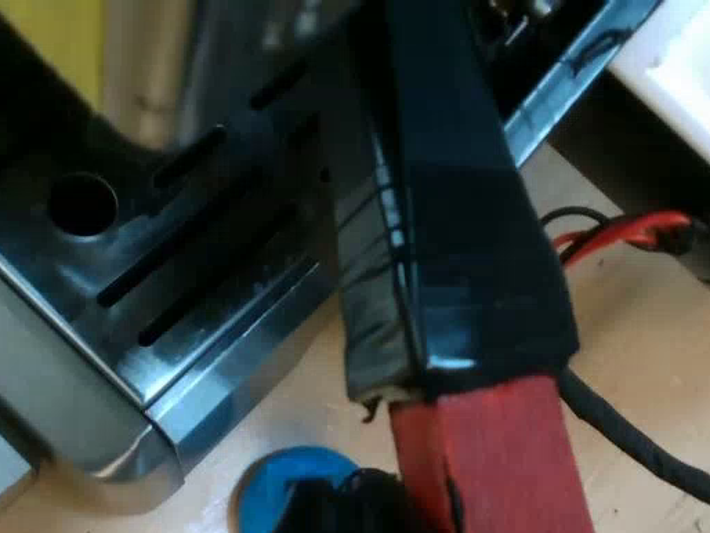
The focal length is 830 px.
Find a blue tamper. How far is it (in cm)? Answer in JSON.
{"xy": [275, 490], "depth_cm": 27.7}
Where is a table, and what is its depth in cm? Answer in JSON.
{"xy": [662, 373], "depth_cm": 36.2}
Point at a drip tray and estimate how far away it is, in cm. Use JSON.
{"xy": [192, 263], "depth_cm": 24.5}
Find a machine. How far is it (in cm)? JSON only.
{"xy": [40, 345], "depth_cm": 22.7}
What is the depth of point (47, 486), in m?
0.271
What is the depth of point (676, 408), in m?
0.361
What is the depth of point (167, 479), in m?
0.254
